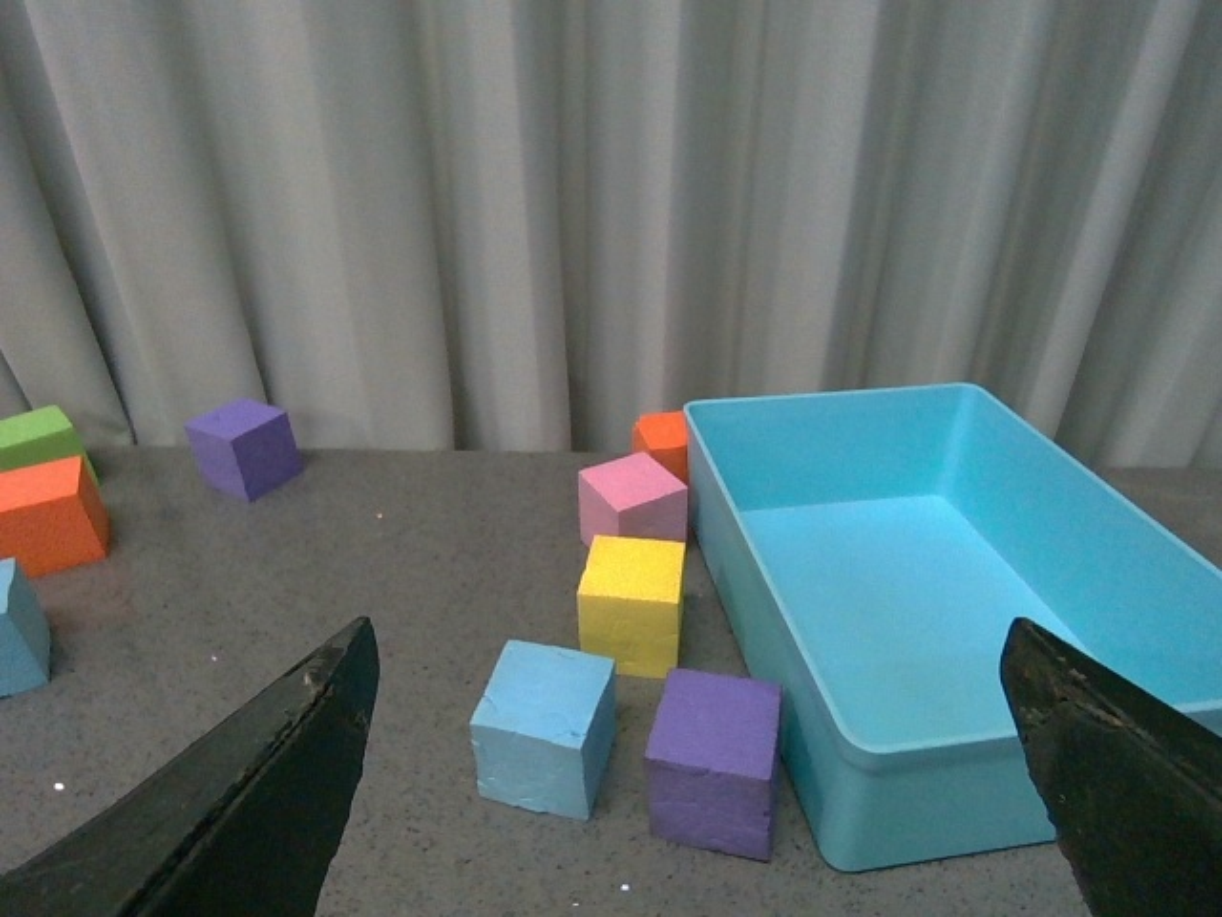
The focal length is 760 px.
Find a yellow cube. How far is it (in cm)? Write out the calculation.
Position in the image: (631, 593)
Edges: (623, 673), (634, 539)
Size in pixels = sqrt((634 - 623)^2 + (673 - 539)^2) = 134 px
Real size ≈ 8.2 cm
Depth = focal length * real size / size in pixels = 760 * 8.2 / 134 = 46.5 cm
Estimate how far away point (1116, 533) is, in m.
0.456
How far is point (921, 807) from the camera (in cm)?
32.7
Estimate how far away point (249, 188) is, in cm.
62.8
